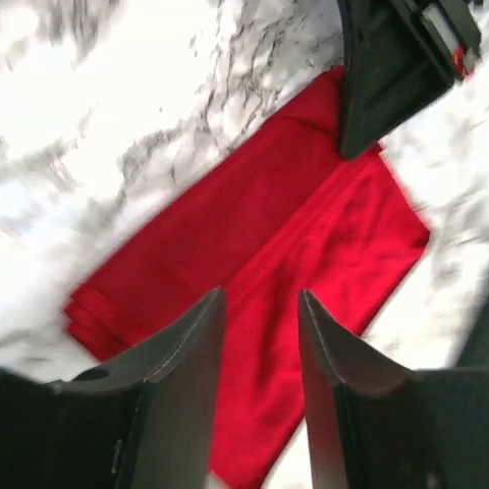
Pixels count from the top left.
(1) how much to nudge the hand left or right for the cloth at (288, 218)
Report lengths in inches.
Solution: 0.6 inches to the right.
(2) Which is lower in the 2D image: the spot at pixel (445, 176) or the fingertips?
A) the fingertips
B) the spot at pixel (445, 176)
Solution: A
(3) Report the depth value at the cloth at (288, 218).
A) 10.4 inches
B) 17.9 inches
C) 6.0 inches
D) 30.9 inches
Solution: A
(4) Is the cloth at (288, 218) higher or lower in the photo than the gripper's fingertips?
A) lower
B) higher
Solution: B
